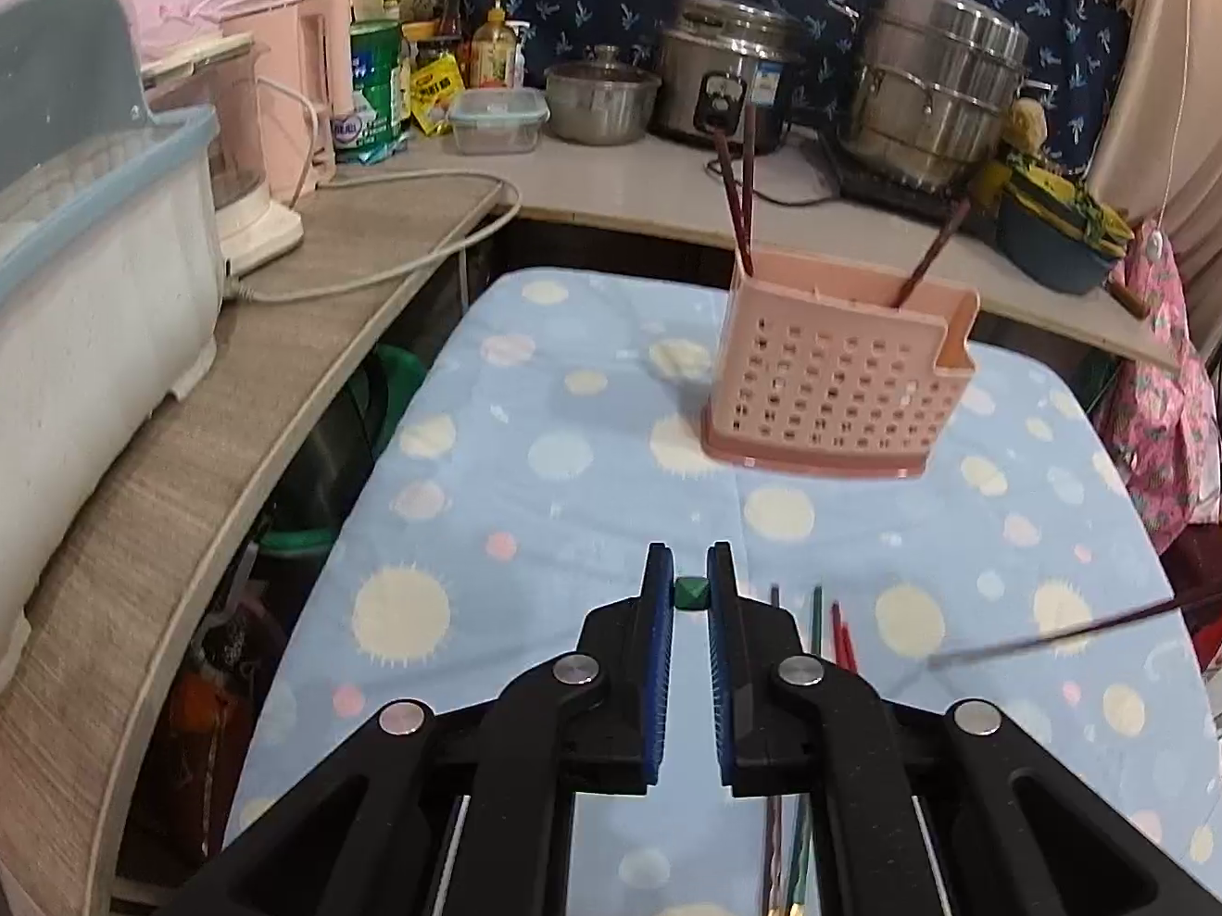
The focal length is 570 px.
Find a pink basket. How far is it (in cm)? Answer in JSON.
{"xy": [835, 387], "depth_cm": 37.1}
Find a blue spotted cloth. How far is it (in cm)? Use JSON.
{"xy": [549, 512], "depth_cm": 36.0}
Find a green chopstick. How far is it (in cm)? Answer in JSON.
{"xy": [799, 873], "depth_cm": 21.1}
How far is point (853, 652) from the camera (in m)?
0.313
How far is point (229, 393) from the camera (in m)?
0.297
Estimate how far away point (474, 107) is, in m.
0.703
